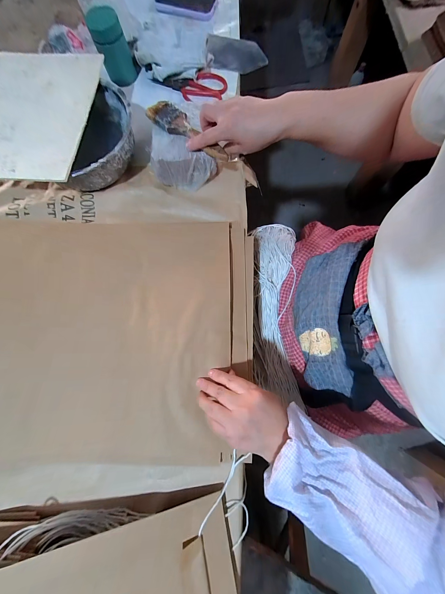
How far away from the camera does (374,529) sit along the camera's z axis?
19.7 centimetres

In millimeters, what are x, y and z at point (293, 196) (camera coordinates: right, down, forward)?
(388, -547, 1115)

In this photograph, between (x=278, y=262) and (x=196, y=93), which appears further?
(x=196, y=93)

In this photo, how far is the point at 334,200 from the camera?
113.2 cm

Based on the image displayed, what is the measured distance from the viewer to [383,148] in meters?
0.32

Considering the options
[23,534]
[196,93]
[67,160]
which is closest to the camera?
[23,534]

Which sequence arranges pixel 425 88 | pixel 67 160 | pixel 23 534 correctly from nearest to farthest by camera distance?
pixel 425 88 → pixel 23 534 → pixel 67 160

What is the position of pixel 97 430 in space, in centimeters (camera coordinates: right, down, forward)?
(-17.3, 18.4, 28.9)

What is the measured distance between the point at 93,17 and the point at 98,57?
11.8 cm

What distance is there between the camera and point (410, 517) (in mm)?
192

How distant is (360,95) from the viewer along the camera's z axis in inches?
11.38

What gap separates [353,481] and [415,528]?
0.05 metres

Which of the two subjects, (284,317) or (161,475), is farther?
(284,317)

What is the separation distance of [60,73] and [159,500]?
0.73 m

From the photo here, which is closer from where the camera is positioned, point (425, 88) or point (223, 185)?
point (425, 88)

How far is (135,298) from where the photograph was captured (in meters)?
0.33

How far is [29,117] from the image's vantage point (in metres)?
0.37

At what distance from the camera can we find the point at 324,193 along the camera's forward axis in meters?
1.11

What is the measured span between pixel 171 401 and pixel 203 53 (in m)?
0.70

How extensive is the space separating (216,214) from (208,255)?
9.6 centimetres

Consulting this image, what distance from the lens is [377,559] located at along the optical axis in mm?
186

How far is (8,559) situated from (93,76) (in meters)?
0.73

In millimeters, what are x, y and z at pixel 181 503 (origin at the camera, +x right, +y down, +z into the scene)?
(-54, 277, 279)
